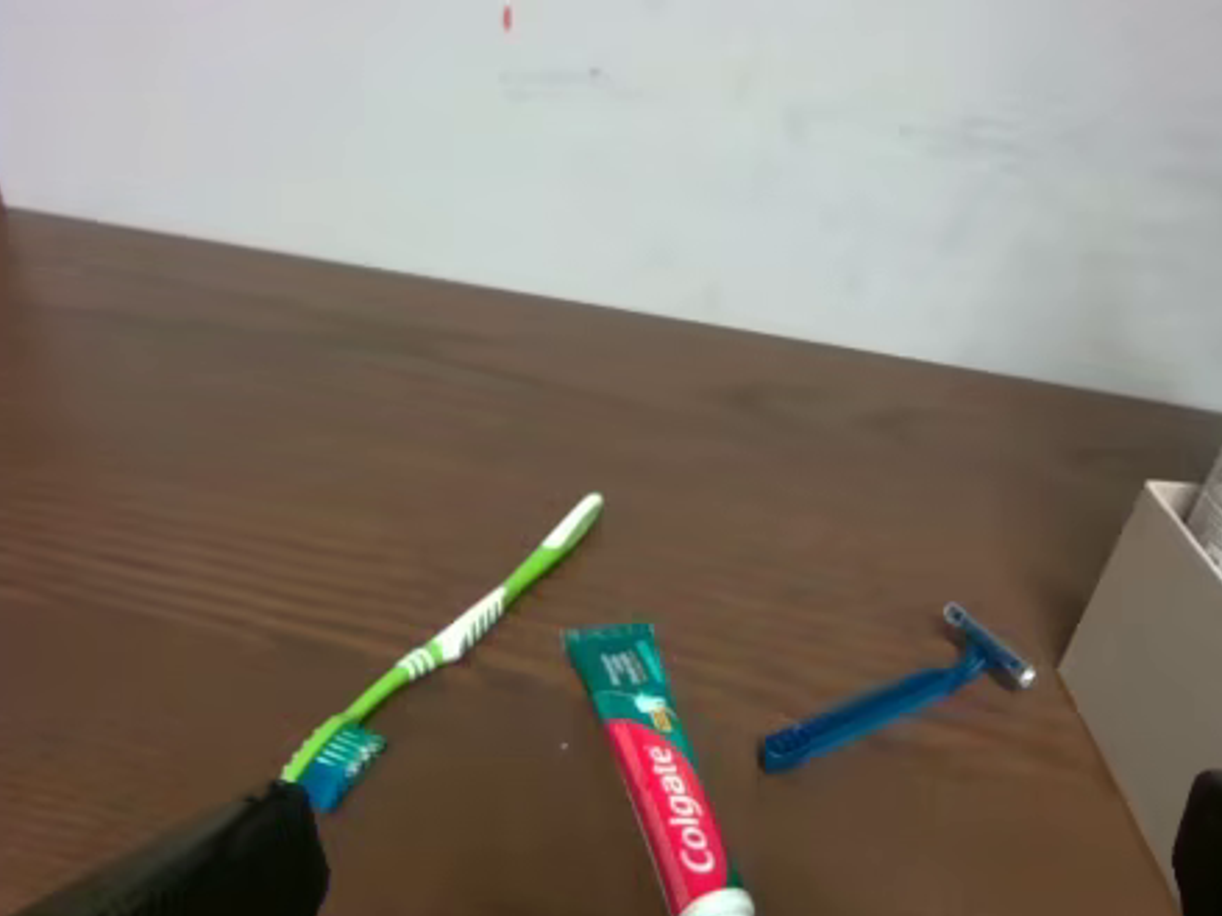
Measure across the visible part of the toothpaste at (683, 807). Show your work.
True span ≈ 2.0 cm
Edge pixels: (641, 823), (707, 799)
Span in pixels = √((707 − 641)² + (823 − 799)²) = 70 px
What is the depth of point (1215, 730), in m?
0.26
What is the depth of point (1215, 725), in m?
0.26
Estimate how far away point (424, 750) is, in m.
0.29
